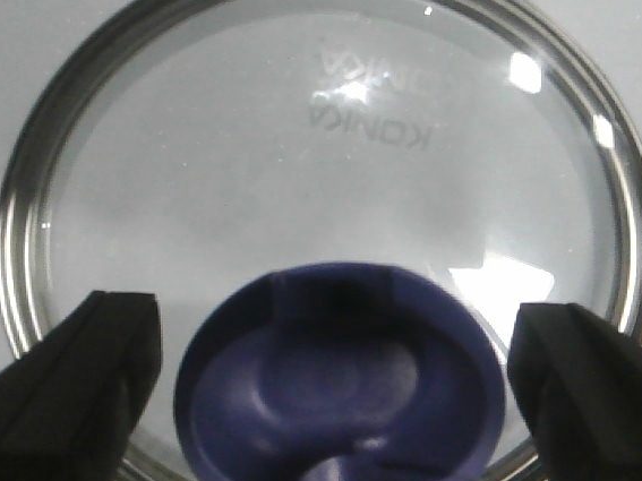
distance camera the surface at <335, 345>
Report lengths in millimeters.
107 millimeters

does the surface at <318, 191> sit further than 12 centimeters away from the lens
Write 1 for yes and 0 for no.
1

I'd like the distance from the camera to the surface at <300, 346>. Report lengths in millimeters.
107 millimeters

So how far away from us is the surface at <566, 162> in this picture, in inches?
5.9 inches

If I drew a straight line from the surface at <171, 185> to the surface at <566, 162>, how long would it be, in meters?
0.108 meters

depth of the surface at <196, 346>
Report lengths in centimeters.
10.4 centimeters

